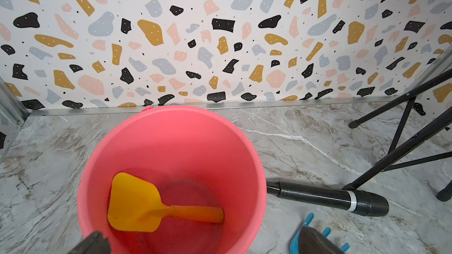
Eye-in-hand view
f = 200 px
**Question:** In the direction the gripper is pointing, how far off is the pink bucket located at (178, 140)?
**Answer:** 22.4 centimeters

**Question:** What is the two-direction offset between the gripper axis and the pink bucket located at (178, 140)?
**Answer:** left: 4.2 centimeters, down: 7.9 centimeters

